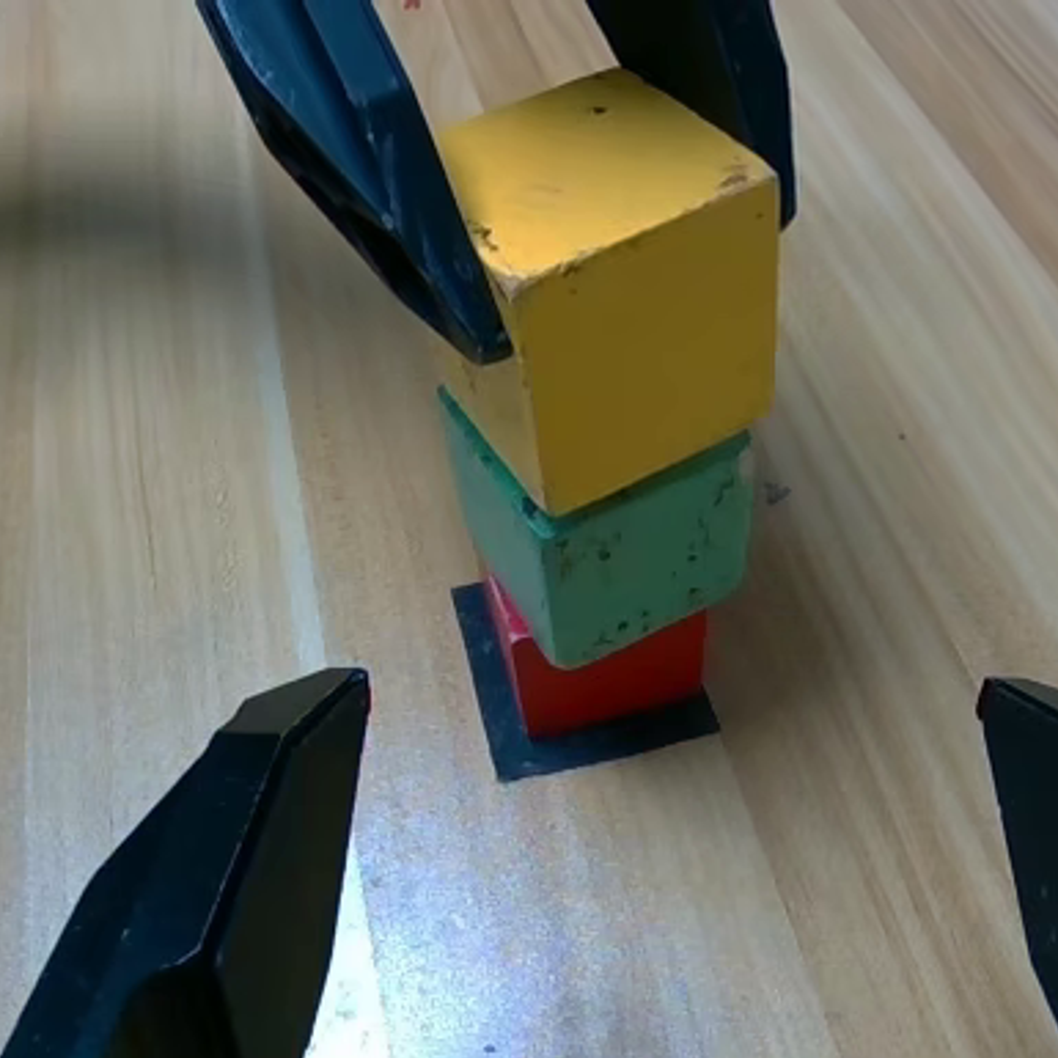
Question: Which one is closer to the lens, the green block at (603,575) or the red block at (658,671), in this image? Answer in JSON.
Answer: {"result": "green block"}

